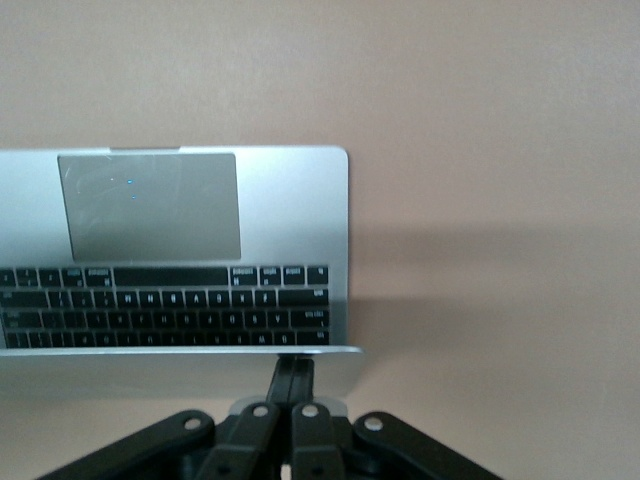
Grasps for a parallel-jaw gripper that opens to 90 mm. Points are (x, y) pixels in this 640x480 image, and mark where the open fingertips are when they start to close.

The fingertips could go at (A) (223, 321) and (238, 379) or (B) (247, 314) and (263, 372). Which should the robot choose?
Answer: A

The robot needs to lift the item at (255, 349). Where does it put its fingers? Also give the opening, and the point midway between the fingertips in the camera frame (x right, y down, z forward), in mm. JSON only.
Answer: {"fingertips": [[217, 321], [218, 378]], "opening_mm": 53, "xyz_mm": [-88, 92, 326]}

